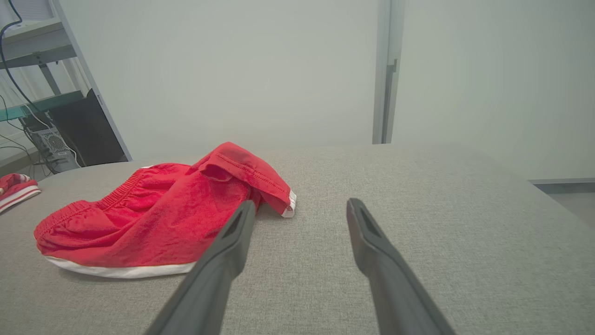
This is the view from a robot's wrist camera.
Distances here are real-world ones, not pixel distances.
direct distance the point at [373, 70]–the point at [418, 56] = 0.132 meters.
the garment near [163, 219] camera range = 0.230 meters.
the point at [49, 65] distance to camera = 1.225 meters.
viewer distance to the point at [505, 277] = 0.204 meters.
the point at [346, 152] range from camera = 0.468 meters.
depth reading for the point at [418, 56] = 0.661 meters.
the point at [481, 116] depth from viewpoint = 0.724 meters.
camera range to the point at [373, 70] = 0.693 meters.
